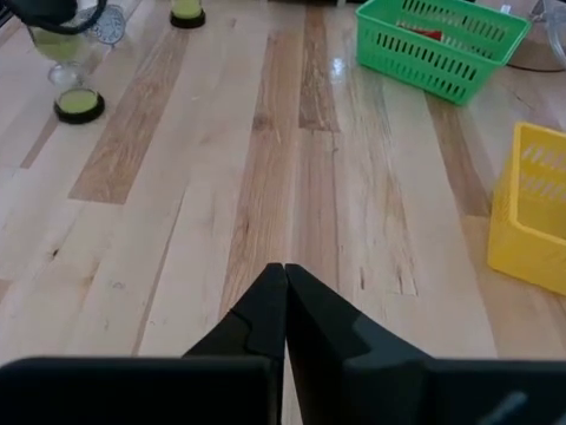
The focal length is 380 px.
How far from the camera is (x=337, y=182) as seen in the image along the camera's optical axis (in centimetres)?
32.7

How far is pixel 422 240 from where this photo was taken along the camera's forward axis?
0.977 feet

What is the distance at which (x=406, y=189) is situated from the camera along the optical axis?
0.329 metres

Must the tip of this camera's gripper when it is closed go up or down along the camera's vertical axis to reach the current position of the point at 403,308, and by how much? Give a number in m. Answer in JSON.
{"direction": "down", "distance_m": 0.044}

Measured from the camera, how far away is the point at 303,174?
329mm

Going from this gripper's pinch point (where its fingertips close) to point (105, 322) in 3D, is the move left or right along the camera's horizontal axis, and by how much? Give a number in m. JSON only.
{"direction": "left", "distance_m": 0.111}

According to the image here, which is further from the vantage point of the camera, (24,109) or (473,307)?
(24,109)

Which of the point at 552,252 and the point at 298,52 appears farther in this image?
the point at 298,52

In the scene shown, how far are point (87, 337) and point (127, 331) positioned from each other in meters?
0.024

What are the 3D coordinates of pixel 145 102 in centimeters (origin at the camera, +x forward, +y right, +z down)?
(36.6, -13.5, -10.8)

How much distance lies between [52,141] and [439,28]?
0.435 meters

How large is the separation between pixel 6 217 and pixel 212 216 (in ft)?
0.502

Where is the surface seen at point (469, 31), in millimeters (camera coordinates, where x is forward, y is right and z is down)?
(445, 206, -201)

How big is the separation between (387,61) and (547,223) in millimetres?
218

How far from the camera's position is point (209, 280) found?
25.5 cm

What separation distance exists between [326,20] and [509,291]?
39.5 cm

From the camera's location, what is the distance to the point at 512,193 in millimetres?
258

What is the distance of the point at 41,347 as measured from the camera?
0.213 metres

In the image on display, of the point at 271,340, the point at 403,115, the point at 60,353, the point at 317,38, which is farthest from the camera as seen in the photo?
the point at 317,38

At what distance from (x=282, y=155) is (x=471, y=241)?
0.537 ft

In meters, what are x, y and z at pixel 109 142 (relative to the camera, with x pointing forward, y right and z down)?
(0.327, -0.154, -0.062)

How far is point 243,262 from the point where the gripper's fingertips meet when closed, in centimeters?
16.1

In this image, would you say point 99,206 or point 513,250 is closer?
point 513,250

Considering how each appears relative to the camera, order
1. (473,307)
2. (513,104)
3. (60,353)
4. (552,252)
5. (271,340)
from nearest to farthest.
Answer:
1. (271,340)
2. (60,353)
3. (552,252)
4. (473,307)
5. (513,104)

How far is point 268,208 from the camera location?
0.986 feet

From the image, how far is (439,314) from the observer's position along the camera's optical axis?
0.855 feet

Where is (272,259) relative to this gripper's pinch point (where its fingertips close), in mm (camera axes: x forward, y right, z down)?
(163, -8, 14)
